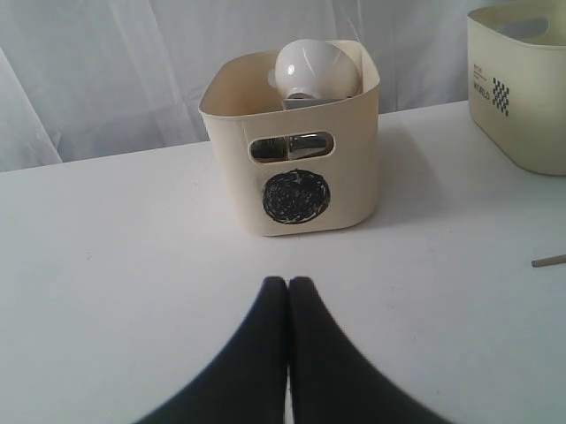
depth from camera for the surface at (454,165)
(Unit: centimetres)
Close to 53.6 centimetres.
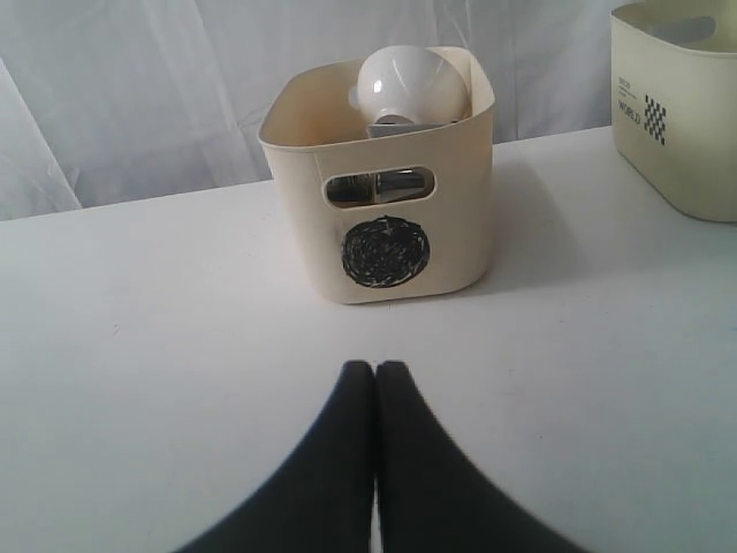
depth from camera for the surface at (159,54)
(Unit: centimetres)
Close to 72.6 centimetres.
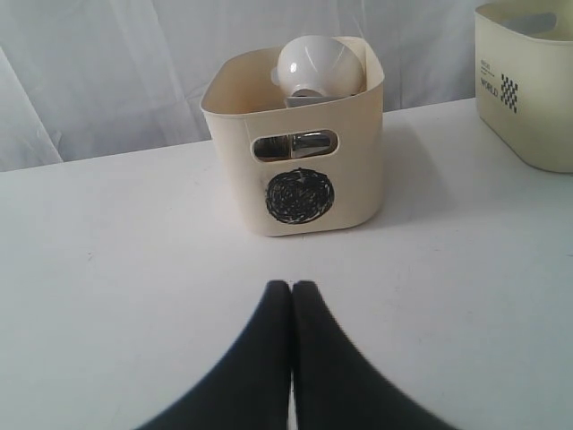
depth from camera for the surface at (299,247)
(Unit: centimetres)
Close to 44.2 centimetres.
